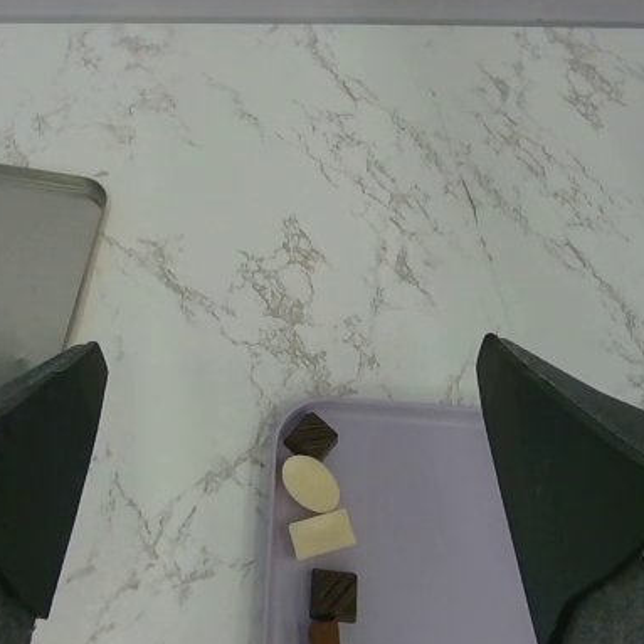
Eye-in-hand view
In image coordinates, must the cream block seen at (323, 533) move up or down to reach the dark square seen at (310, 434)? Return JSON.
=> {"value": "up"}
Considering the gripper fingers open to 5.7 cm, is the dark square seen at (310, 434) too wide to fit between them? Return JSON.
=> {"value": false}
